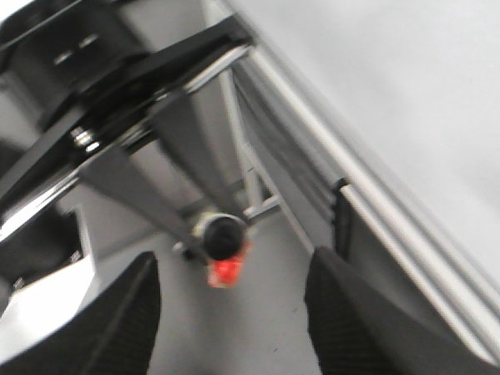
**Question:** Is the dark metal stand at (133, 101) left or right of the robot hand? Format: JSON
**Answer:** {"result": "left"}

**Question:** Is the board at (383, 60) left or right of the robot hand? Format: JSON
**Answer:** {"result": "right"}

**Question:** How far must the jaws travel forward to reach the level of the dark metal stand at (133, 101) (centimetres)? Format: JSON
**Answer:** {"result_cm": 8.8}

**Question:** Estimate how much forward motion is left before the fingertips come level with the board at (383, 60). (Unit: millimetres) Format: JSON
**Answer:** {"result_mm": 226}

